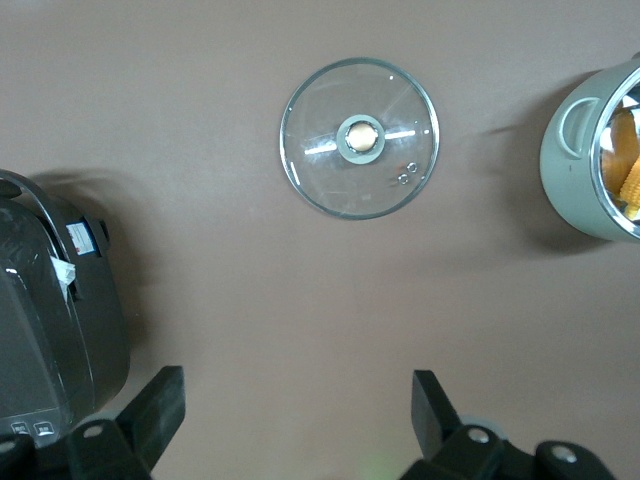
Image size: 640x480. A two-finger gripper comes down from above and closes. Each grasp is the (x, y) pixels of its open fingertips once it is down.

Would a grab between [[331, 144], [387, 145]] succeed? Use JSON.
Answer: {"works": true}

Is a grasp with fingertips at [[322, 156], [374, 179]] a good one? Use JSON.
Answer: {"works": false, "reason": "slips"}

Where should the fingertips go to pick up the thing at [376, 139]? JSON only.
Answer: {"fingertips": [[333, 126], [386, 156]]}

